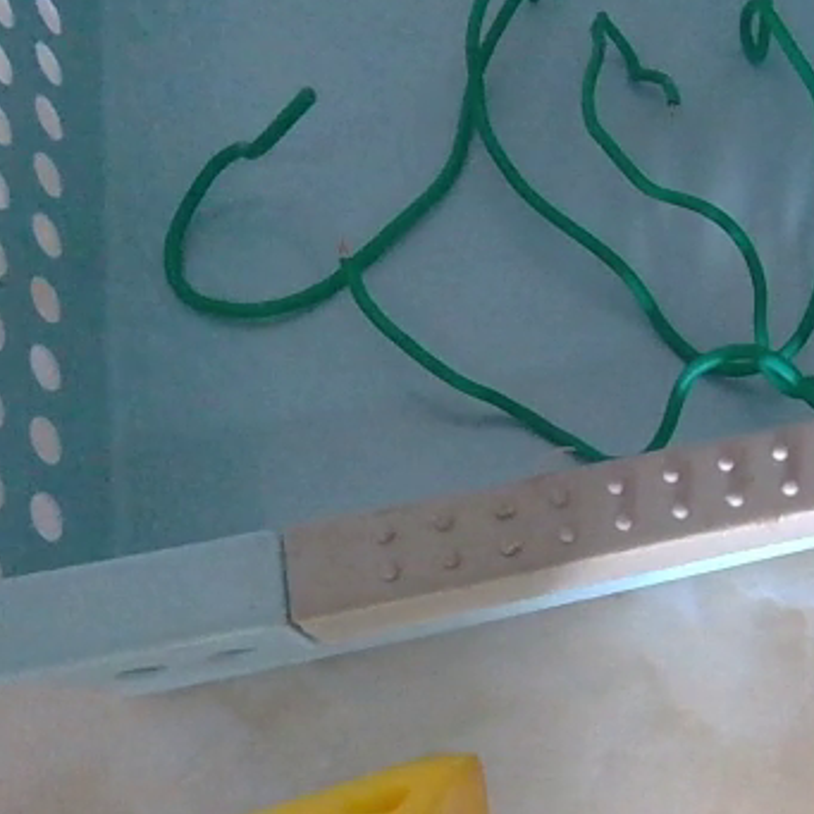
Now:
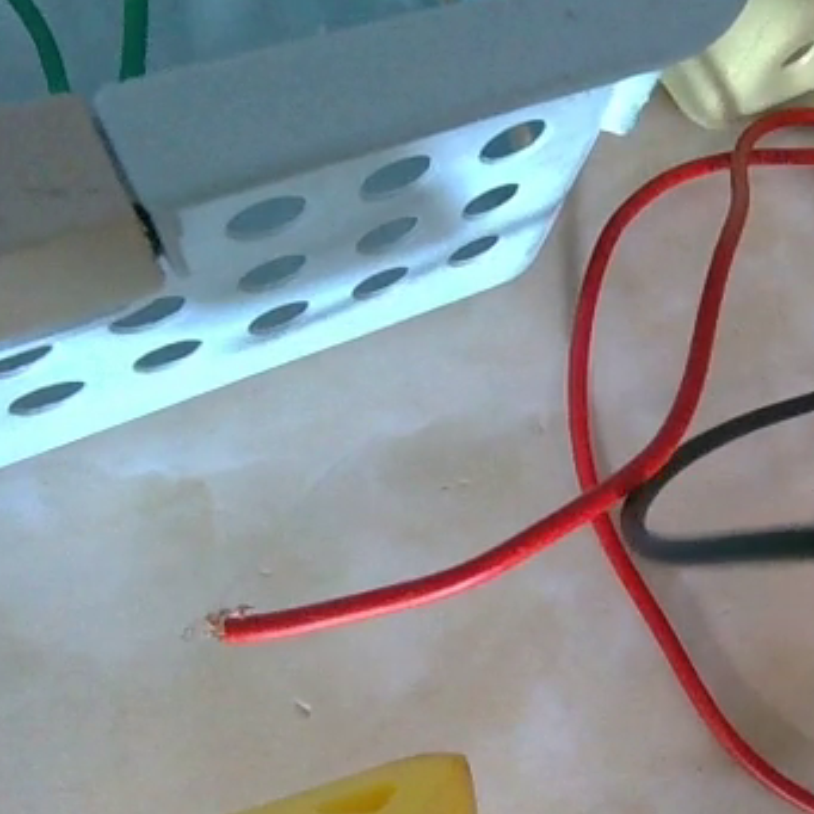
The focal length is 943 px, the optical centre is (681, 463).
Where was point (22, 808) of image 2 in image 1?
out of view
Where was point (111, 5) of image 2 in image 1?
[781, 255]
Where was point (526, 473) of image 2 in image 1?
out of view
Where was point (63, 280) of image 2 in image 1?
out of view
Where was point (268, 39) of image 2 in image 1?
out of view
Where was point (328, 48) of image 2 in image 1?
out of view
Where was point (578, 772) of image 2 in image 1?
out of view
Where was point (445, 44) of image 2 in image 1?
out of view
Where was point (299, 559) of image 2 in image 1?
out of view
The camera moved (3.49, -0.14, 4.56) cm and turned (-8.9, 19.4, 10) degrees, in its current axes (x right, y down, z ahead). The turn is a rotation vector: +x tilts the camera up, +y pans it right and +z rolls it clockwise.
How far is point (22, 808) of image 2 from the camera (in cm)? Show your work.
Match in image 1: out of view, so can't triangulate
Estimated depth ≈ 12.3 cm
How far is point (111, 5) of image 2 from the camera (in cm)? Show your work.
Match in image 1: (781, 255)
Lens distortion: too large to triangulate
Estimated depth ≈ 15.2 cm
